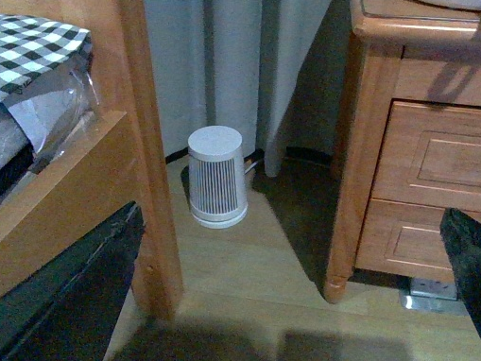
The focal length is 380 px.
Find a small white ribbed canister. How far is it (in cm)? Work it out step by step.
Pixel: (217, 176)
Opposite edges: (215, 125), (219, 227)
Apparent size = sqrt((219 - 215)**2 + (227 - 125)**2) = 102 px
True size ~ 22.5 cm
Depth = focal length * true size / apparent size = 380 * 22.5 / 102 = 83.8 cm
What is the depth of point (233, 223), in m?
0.828
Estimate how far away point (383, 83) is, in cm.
41.7
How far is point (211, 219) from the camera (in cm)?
83.2
